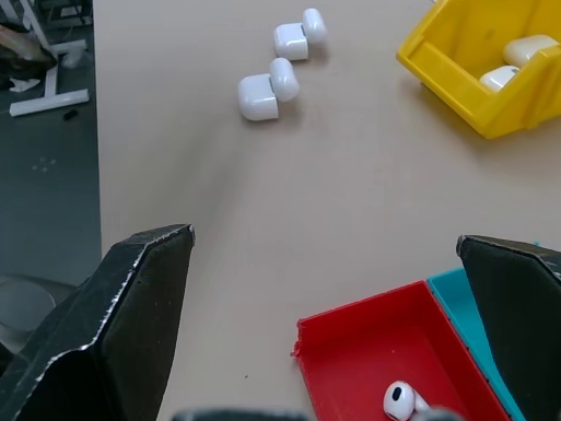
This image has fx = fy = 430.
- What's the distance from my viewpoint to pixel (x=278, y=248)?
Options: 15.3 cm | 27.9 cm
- 27.9 cm
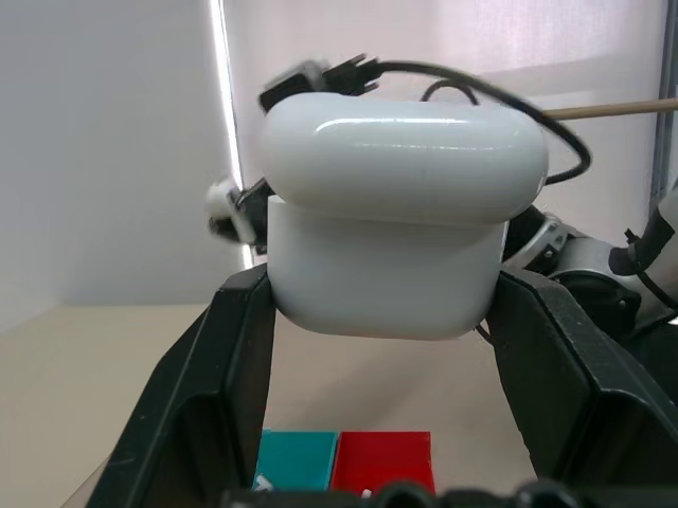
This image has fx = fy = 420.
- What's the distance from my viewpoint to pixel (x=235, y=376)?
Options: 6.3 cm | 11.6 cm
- 6.3 cm
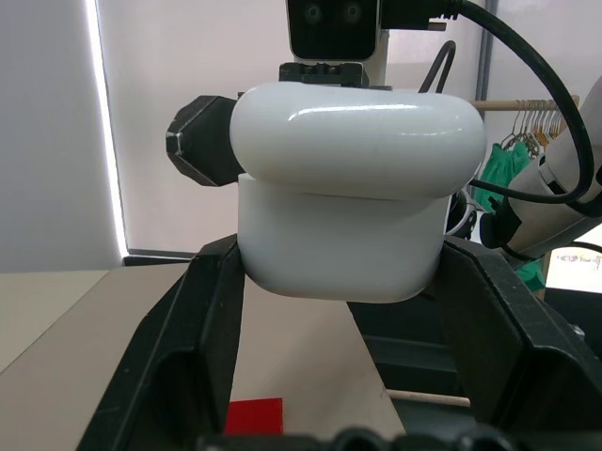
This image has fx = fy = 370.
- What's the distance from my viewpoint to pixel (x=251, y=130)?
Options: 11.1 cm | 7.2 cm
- 7.2 cm
